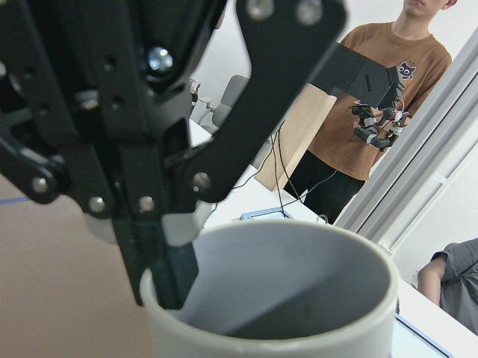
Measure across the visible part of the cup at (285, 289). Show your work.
Actual span ≈ 8.4 cm
Opposite edges: (140, 289), (397, 289)
Span in the image = 397 - 140 = 257 px
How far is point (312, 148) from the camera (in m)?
1.55
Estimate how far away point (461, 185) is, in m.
2.05
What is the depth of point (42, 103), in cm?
10.0
